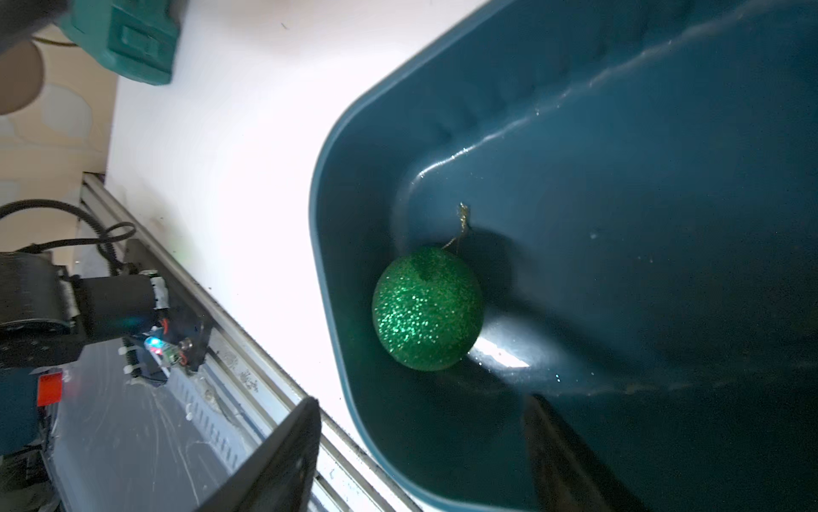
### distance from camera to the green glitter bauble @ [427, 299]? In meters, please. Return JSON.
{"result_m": 0.138}

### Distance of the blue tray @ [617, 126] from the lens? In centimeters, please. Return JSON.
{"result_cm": 13.8}

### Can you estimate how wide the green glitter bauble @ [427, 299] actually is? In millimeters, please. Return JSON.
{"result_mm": 56}

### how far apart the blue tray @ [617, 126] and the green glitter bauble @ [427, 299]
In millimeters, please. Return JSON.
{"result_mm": 120}

